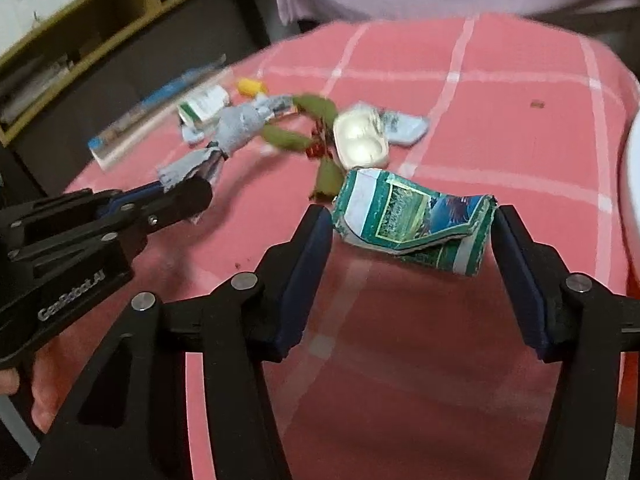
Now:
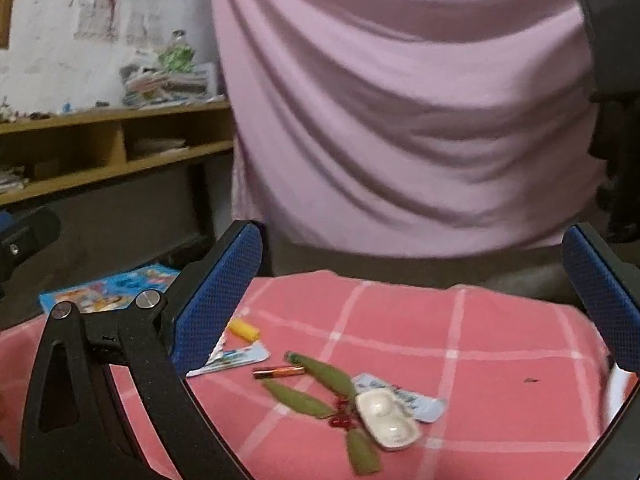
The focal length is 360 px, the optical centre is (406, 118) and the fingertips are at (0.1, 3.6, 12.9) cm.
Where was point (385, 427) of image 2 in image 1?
[354, 147]
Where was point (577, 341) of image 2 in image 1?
[599, 70]
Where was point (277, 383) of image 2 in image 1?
[268, 126]
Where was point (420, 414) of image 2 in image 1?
[401, 136]
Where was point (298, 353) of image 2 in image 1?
[294, 94]
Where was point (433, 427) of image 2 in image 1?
[412, 151]
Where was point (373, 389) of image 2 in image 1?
[356, 112]
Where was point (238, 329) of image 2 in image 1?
[244, 88]
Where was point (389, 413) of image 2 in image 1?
[365, 134]
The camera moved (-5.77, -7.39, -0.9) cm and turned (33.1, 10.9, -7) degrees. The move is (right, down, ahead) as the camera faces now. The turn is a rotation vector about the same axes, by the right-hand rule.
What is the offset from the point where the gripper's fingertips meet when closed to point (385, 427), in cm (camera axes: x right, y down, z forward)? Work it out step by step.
Same point in image 1: (354, 147)
Lens distortion: large, but it mostly cancels out here
With the camera's turn undone = (354, 147) rotated by (-33.1, -10.9, 7) degrees = (235, 391)
Disparity in x = 235 - 385 = -150 px
Pixels from centre = 235 - 406 = -171 px
Depth = (focal length · move right - pixels from centre · move ahead) / disparity = (360 · (-5.77) - (-171) · (-0.9)) / (-150) = (-2077.2 - 153.9) / (-150) = -2231.1 / (-150) = 14.9 cm
Right of the camera ≈ -1.2 cm
Down from the camera ≈ 17.6 cm
From the fingertips = (right, down, depth) - fingertips = (-1.2, 17.6, 14.9) - (0.1, 3.6, 12.9) = (-1.3, 14.0, 2.0) cm
Between the fingers? no
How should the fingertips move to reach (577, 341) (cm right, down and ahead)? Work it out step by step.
Same point in image 1: (599, 70)
Lens distortion: too large to triangulate
Depth ≈ 24.5 cm
Right of the camera ≈ 14.9 cm
Down from the camera ≈ 19.5 cm
From the fingertips = (right, down, depth) - fingertips = (14.9, 19.5, 24.5) - (0.1, 3.6, 12.9) = (14.8, 15.9, 11.6) cm
Between the fingers? no
